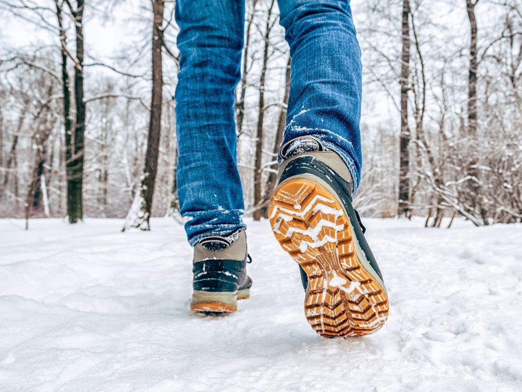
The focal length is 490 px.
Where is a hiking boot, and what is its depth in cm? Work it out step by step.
Pixel: (328, 243)
Edges: (296, 142), (358, 335)
Span in pixels = √((358 − 296)² + (335 − 142)²) = 203 px
Real span ≈ 31.3 cm
Distance = focal length × real span / span in pixels = 490 × 31.3 / 203 = 75.6 cm
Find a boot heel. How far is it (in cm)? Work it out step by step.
Pixel: (214, 301)
Edges: (190, 302), (248, 297)
Span in pixels = √((248 − 190)² + (302 − 297)²) = 58 px
Real span ≈ 11.9 cm
Distance = focal length × real span / span in pixels = 490 × 11.9 / 58 = 100.5 cm
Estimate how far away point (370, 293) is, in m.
0.759
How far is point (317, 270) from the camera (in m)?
0.762
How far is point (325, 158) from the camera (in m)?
0.771
